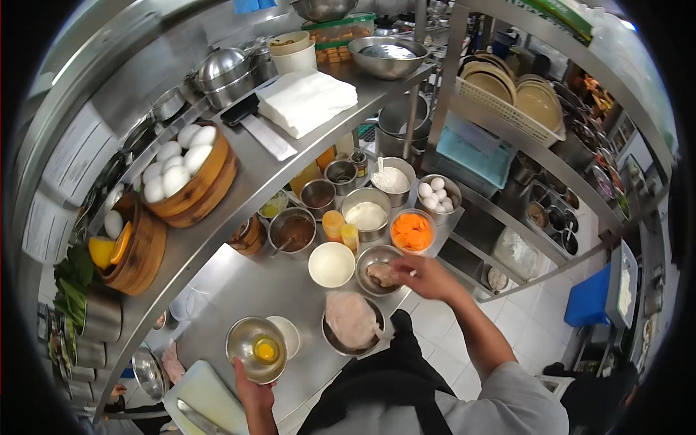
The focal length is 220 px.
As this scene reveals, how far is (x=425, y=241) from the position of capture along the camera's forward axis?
659 millimetres

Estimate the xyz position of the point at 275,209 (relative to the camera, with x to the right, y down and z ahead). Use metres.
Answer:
(-0.246, -0.013, 0.748)

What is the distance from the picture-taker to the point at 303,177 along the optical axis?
0.749m

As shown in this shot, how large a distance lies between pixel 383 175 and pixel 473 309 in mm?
540

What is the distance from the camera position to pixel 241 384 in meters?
0.308

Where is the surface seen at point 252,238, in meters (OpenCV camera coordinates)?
(-0.312, 0.086, 0.694)

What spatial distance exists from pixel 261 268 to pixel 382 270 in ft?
1.341

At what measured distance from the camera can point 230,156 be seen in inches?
11.31

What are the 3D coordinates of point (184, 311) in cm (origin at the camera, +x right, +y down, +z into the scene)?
(-61.7, 37.6, 61.7)

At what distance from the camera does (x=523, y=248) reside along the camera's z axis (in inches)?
35.02

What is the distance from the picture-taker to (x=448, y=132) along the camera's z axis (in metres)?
0.760

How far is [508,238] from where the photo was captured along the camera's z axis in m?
0.896

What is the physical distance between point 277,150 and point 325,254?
414mm

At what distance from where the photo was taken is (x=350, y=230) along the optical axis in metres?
0.602

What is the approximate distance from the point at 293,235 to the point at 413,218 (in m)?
0.395

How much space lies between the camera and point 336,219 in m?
0.614
